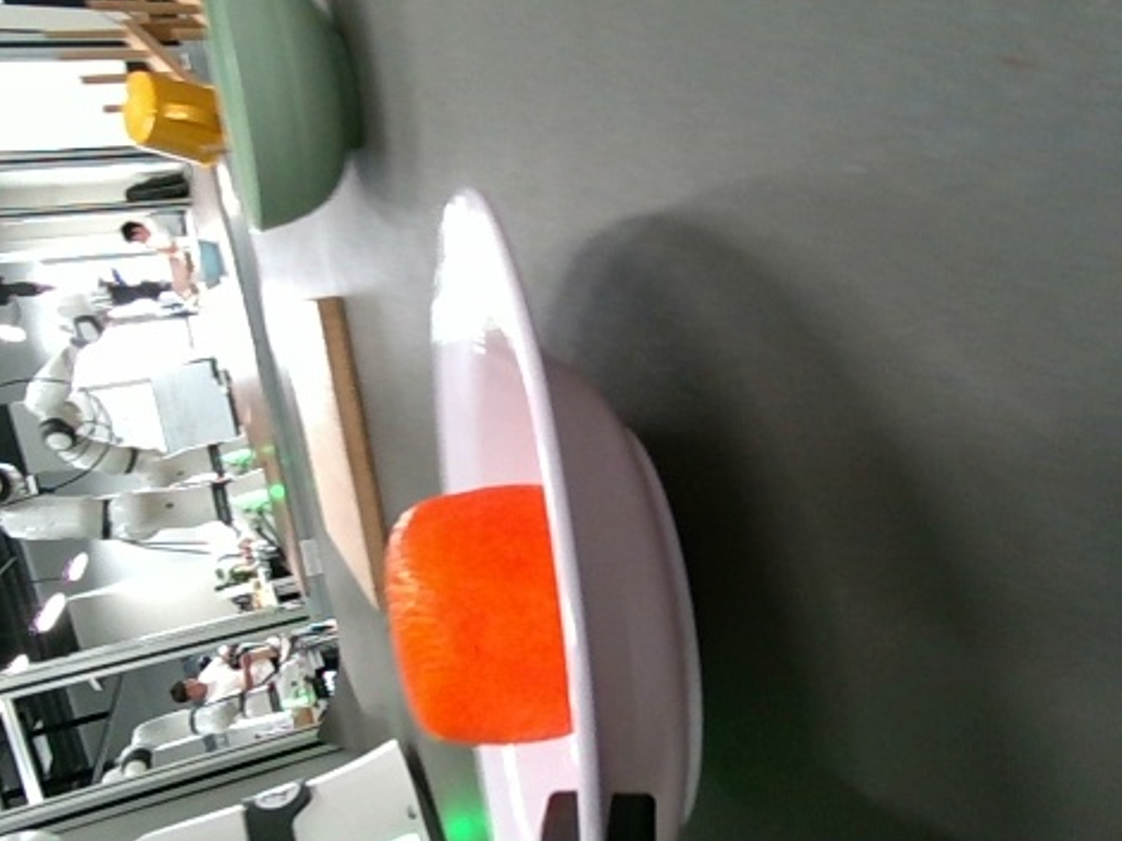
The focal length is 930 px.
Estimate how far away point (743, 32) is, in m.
0.162
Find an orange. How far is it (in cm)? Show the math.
Position in the image: (471, 579)
Edge pixels: (459, 493), (489, 742)
Size in the image = √((489 − 459)² + (742 − 493)²) = 251 px
Actual size ≈ 5.7 cm
Depth = focal length × actual size ÷ size in the image = 930 × 5.7 ÷ 251 = 21.1 cm
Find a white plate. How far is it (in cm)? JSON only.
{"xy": [598, 481], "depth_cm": 16.0}
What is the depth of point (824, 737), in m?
0.183
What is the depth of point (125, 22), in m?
0.966
